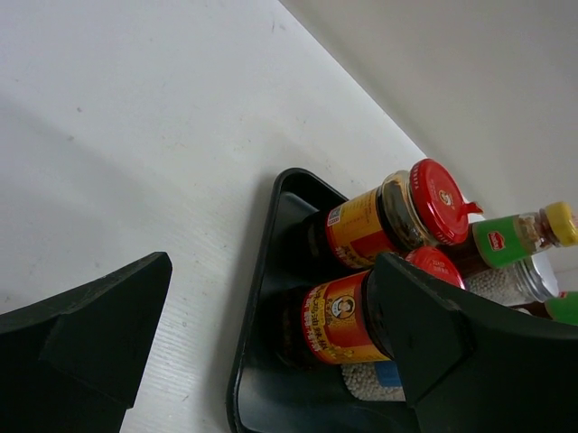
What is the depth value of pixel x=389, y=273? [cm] It's 13.2 cm away.
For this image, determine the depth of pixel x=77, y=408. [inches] About 3.4 in.
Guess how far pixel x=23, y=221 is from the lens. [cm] Roughly 19.7 cm.
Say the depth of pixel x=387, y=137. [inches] I'd estimate 21.5 in.
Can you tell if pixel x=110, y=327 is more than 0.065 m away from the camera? Yes.
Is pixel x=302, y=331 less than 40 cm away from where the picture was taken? Yes.
